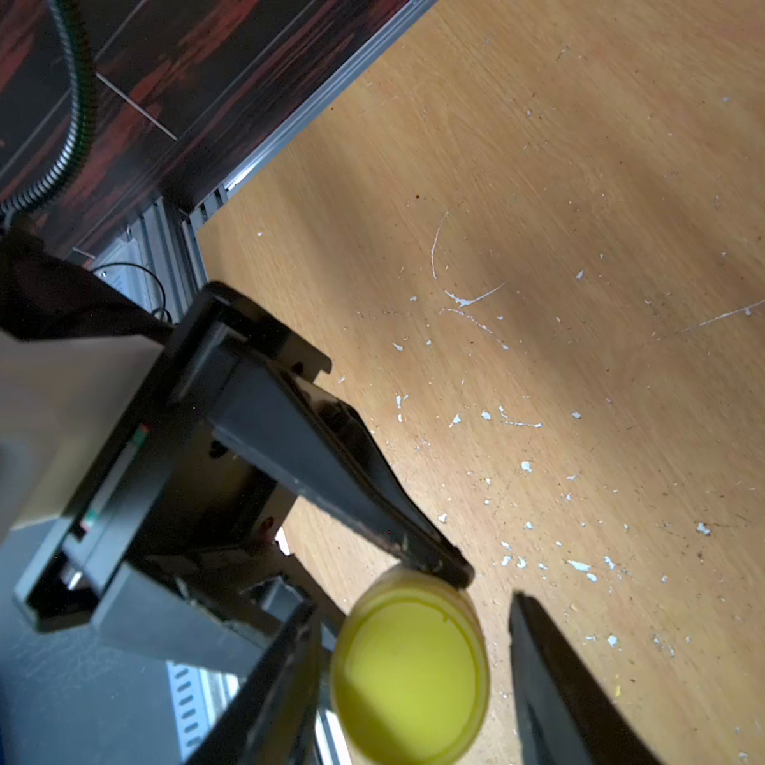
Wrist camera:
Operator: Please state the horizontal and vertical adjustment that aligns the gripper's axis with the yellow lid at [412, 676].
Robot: Right 0.1cm, down 0.1cm
